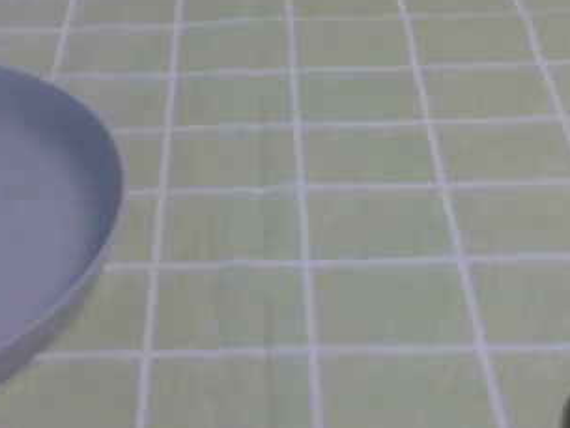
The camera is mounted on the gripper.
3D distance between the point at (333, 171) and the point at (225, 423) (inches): 5
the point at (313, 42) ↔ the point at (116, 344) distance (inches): 7
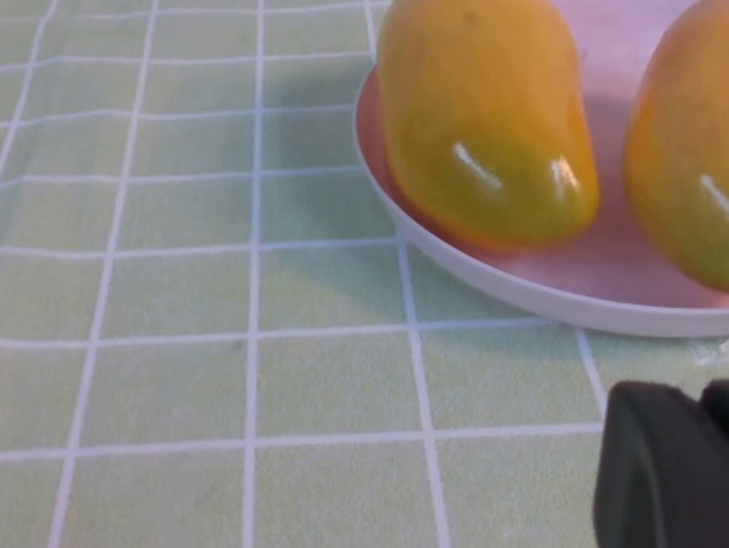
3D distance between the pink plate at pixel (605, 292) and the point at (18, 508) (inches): 7
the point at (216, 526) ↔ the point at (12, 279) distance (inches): 5
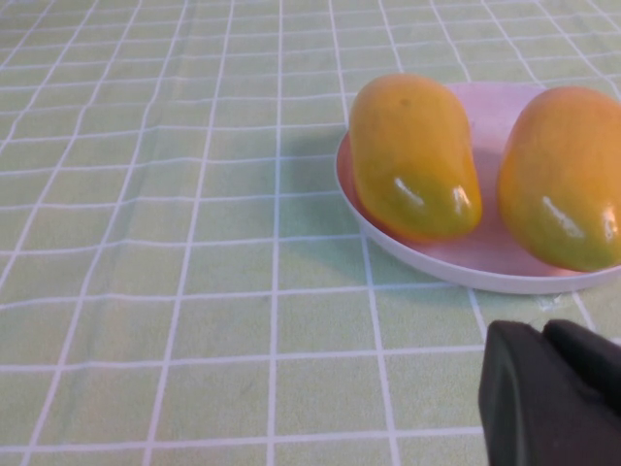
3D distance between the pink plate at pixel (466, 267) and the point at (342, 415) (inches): 4
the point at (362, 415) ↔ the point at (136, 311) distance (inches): 5
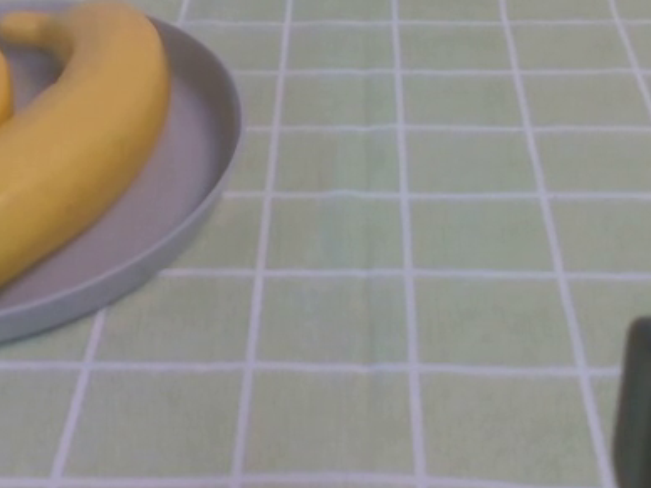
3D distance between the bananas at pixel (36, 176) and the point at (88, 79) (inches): 2
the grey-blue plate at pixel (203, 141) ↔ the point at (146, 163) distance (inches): 1
